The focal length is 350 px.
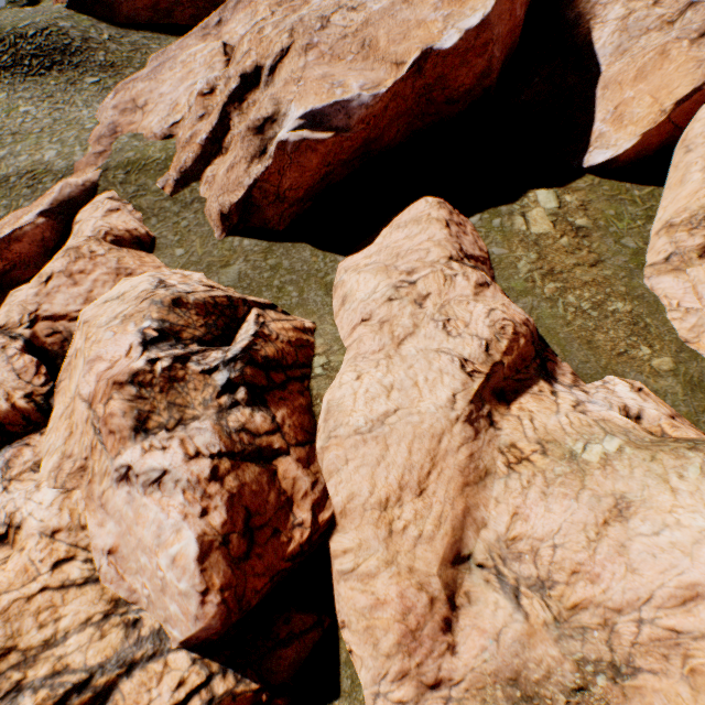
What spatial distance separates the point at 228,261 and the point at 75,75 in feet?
121

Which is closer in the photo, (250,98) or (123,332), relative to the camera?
(123,332)

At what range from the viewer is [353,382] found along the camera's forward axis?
16.6m

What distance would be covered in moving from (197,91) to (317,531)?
1390 inches

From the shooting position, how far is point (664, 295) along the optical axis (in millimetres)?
19562

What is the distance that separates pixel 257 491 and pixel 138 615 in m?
5.92

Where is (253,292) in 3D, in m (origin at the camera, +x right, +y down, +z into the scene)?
(-6.45, -3.93, 23.05)

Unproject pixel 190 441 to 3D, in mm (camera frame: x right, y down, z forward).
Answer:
(-6241, 3406, 13539)

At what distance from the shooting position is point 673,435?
574 inches

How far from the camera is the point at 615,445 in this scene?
12844 millimetres

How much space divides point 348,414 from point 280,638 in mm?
8564

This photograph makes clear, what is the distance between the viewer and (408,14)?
85.9 feet

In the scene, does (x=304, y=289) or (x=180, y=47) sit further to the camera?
(x=180, y=47)

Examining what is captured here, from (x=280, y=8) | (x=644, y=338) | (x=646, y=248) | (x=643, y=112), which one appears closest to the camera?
(x=644, y=338)

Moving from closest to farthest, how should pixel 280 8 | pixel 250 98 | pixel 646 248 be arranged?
pixel 646 248, pixel 250 98, pixel 280 8

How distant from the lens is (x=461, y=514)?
44.8ft

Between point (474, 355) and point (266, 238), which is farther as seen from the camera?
point (266, 238)

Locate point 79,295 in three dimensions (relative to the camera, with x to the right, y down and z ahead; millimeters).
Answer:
(-16339, -3400, 21125)

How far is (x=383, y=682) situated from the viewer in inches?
477

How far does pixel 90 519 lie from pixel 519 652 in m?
16.7

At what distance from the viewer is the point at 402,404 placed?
15539 mm

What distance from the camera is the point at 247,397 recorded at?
14.5 meters

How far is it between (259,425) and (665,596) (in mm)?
13933
